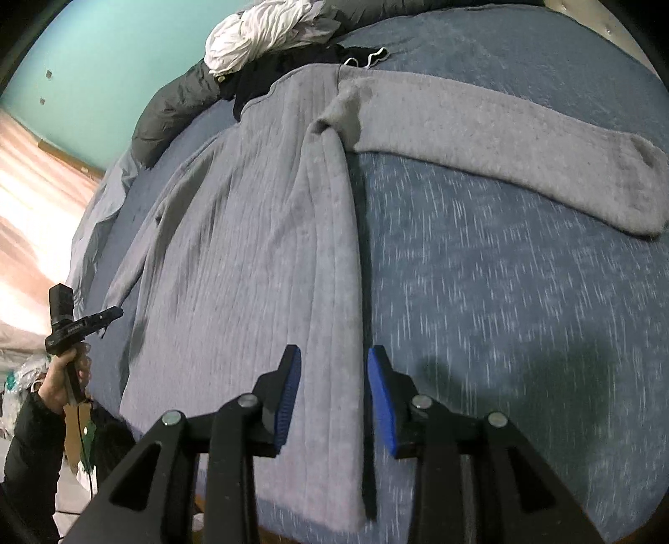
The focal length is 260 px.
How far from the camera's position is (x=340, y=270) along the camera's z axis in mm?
204

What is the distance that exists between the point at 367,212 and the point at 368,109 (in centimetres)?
17.4

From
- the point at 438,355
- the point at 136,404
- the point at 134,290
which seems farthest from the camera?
the point at 134,290

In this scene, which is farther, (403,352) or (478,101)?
(478,101)

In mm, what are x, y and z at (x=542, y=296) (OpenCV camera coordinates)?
(140, 8, 131)

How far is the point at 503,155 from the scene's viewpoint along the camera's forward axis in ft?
0.573

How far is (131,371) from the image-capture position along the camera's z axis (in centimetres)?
35.0

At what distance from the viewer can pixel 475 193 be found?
0.186 meters

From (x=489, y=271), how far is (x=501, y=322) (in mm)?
37

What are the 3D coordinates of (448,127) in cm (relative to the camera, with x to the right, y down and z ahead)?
(12.1, -16.7, 21.7)

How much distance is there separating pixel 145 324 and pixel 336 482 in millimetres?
423

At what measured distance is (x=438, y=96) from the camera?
0.782 feet

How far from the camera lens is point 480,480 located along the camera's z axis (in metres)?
0.050

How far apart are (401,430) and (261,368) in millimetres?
170

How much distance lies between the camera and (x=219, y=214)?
0.353m

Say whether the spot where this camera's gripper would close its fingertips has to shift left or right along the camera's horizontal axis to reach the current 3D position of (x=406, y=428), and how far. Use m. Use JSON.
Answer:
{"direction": "right", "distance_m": 0.021}

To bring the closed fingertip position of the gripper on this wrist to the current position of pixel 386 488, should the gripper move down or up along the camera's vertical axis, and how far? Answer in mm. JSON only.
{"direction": "down", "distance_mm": 103}

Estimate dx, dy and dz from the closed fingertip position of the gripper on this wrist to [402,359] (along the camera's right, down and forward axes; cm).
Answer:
(4.5, 1.5, 3.7)

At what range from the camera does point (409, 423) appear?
0.234 feet

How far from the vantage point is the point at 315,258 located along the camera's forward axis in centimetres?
22.6

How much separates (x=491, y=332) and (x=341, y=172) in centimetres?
19.4

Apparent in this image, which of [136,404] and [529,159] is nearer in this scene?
[529,159]

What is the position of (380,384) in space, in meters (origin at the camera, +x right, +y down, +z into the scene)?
(0.017, 0.038, 0.092)

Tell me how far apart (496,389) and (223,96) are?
993mm

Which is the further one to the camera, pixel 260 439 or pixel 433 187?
pixel 433 187

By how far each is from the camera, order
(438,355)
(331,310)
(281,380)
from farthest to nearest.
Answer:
(331,310) → (438,355) → (281,380)

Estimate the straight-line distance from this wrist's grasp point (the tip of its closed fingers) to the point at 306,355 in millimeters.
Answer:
67
